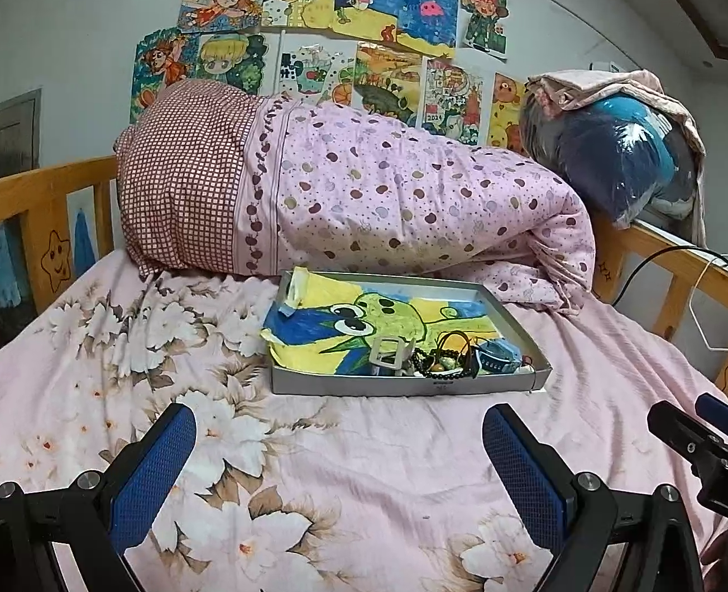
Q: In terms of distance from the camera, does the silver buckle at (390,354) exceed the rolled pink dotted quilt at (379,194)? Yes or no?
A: no
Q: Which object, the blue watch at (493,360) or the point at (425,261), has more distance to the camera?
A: point at (425,261)
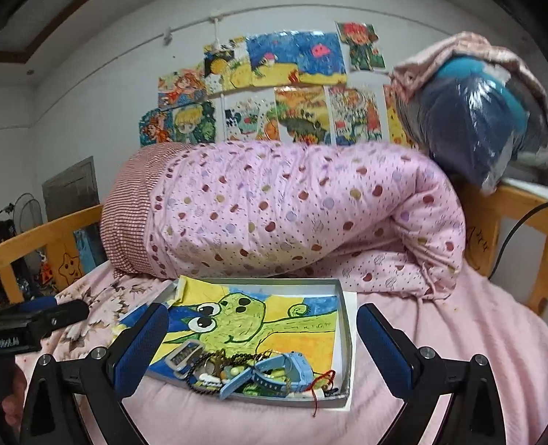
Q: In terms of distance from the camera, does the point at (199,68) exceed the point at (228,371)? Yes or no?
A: yes
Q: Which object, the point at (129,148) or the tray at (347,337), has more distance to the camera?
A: point at (129,148)
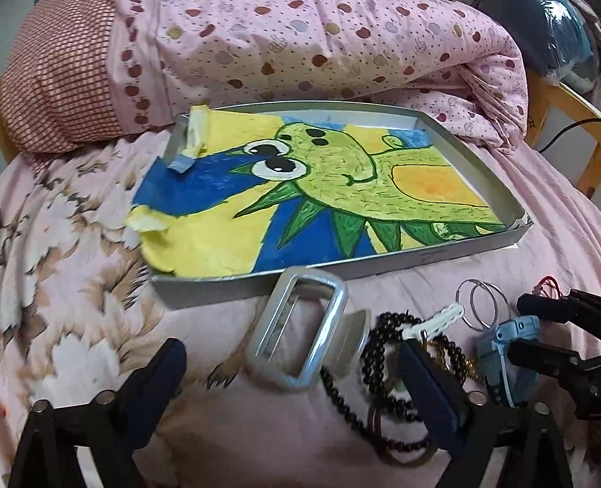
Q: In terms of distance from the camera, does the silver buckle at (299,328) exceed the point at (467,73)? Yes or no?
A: no
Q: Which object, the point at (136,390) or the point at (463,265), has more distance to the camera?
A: point at (463,265)
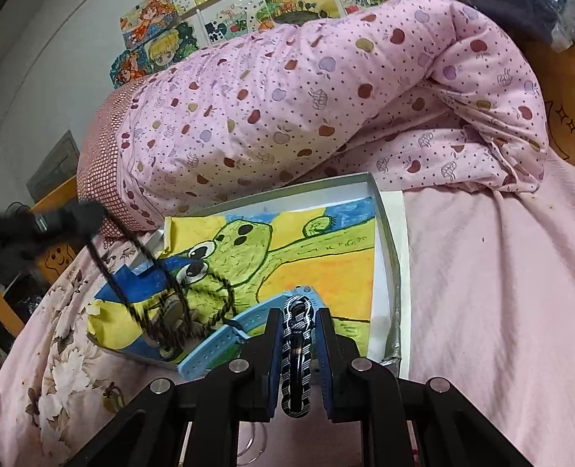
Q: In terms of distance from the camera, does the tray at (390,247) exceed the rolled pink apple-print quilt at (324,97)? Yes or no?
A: no
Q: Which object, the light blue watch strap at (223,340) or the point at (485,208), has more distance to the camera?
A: point at (485,208)
